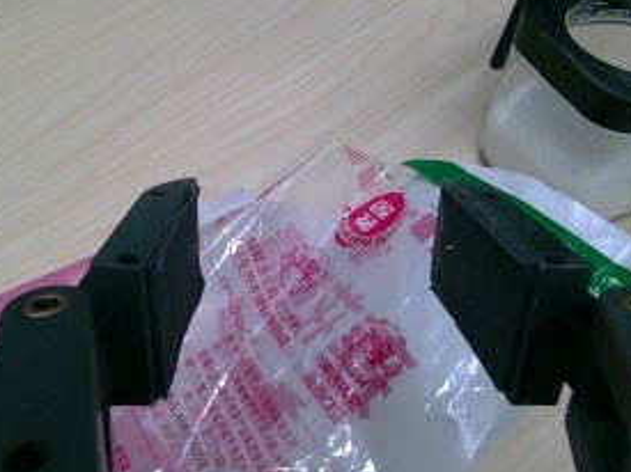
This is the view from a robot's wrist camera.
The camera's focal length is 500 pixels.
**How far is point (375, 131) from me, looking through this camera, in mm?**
It's roughly 280 mm from the lens.

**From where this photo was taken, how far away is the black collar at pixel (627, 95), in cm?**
About 17.3 cm from the camera.

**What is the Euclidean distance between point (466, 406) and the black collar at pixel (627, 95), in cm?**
About 12.1 cm apart.

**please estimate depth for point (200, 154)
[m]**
It's roughly 0.271 m from the lens.

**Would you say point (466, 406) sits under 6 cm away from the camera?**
No

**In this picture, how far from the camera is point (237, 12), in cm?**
About 35.2 cm from the camera.

